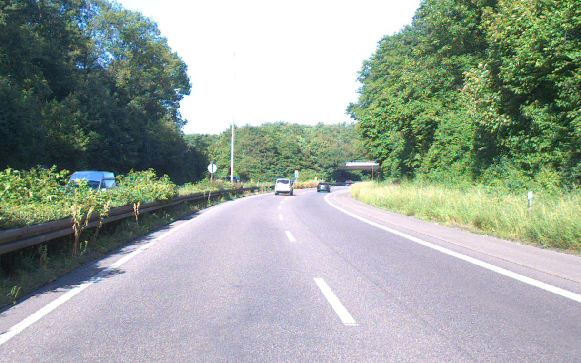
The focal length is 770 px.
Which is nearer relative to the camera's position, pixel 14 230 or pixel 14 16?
pixel 14 230

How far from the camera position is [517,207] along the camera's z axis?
23.4 metres

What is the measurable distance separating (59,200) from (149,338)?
9.15 meters

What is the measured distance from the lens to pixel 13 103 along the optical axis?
194 ft

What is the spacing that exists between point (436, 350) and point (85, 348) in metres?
3.25

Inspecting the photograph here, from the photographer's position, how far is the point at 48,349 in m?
6.87

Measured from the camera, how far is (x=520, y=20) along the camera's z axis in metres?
30.2

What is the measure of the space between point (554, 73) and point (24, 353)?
2526 centimetres

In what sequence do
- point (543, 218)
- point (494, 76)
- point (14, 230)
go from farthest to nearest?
1. point (494, 76)
2. point (543, 218)
3. point (14, 230)

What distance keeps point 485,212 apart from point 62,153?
55454mm

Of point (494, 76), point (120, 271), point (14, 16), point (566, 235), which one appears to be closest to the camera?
point (120, 271)

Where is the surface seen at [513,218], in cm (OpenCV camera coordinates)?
(668, 106, 2323)

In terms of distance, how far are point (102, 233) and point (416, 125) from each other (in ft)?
122

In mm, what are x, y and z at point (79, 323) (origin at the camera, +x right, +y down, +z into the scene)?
(-2284, 1462, 8263)

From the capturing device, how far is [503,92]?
114 ft

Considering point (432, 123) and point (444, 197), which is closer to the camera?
point (444, 197)

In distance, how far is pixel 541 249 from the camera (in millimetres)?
19891

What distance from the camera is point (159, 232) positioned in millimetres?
22464

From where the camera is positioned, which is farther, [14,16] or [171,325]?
[14,16]

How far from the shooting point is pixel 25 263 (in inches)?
467

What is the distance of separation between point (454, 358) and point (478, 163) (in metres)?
35.7

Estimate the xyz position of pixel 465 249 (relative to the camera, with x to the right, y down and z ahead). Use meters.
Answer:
(4.29, 1.59, 18.93)

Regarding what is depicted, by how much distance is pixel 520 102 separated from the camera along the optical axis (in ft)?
112
